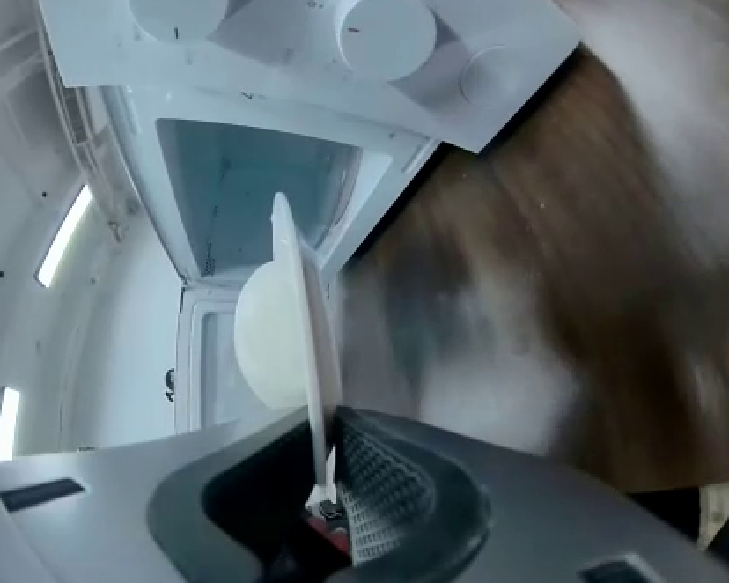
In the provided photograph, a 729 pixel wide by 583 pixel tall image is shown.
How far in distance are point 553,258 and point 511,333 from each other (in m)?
0.052

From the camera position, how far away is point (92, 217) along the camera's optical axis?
8.074ft

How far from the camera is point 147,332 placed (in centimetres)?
278.3

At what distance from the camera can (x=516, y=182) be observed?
0.500 feet

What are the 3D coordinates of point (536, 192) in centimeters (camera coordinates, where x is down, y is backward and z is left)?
(-5.7, -14.0, -10.3)

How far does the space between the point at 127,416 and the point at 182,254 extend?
12.335 feet

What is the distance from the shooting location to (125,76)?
2.87 inches

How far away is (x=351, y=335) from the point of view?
15.13 inches

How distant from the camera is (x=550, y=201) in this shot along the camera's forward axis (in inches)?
5.22

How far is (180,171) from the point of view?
190 millimetres

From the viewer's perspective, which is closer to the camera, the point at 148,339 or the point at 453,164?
the point at 453,164

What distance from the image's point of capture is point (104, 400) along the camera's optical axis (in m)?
2.311

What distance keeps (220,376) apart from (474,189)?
0.403 meters

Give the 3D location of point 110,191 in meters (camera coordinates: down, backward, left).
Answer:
(-1.421, -2.649, 3.577)

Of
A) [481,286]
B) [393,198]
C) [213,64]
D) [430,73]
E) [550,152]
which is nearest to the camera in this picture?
[213,64]

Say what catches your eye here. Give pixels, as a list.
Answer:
- dish (287, 332)

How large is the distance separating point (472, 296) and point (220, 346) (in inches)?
14.13
